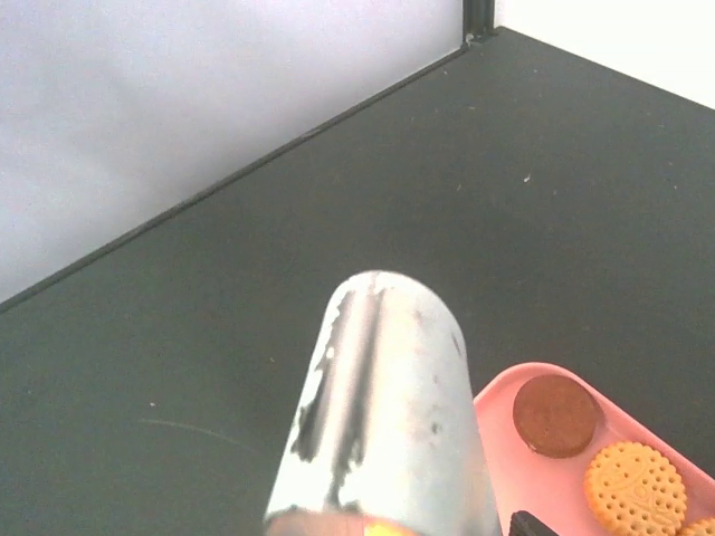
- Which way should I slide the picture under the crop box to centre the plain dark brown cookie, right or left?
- left
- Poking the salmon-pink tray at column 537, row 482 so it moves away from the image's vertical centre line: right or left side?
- left
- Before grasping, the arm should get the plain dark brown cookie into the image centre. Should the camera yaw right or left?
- right
